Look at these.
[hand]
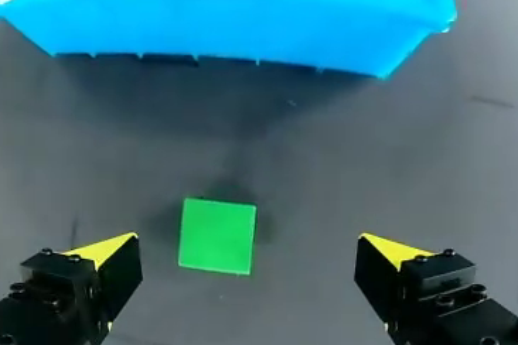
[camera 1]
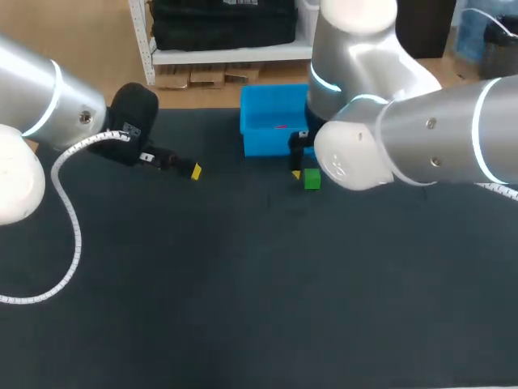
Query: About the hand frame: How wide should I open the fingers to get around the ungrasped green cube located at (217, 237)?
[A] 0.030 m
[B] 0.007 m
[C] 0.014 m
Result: A
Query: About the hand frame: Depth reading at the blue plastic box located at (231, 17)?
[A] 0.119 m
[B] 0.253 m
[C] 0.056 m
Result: A
